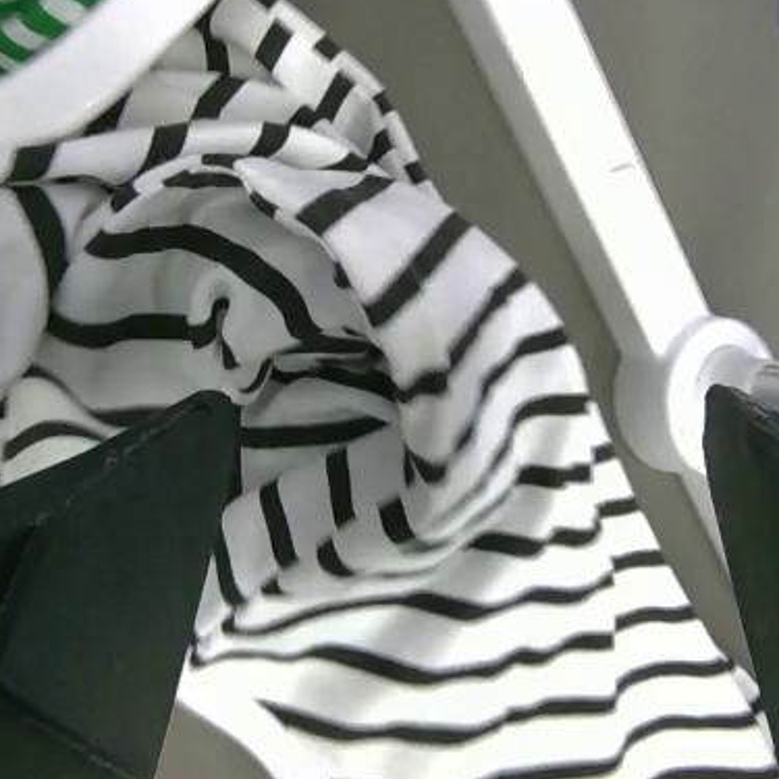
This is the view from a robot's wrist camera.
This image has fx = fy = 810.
### Compute the distance between the fingertips and the darker black-striped garment at x=441, y=593. Tell me briefly.
Around 7.6 cm, I'd say.

